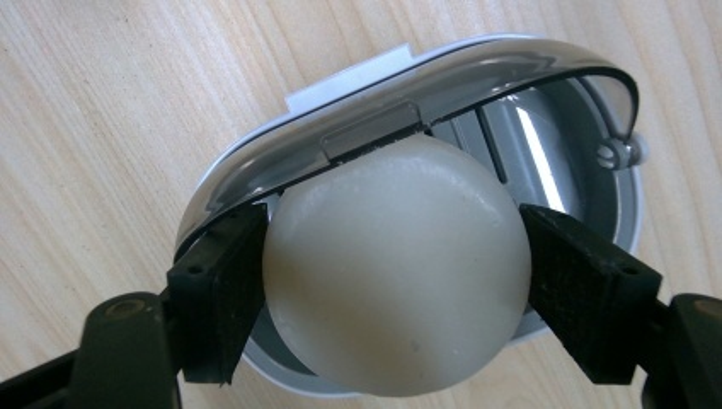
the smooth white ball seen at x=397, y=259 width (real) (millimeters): 58
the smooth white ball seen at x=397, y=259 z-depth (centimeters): 7.6
